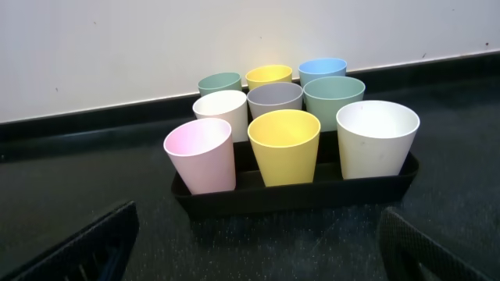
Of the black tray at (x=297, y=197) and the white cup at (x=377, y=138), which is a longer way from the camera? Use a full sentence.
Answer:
Seen from the camera, of the black tray at (x=297, y=197) and the white cup at (x=377, y=138) the further one is the black tray.
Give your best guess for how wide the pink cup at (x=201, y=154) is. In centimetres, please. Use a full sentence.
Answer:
A grasp on the pink cup at (x=201, y=154) requires a jaw opening of about 7.0 cm.
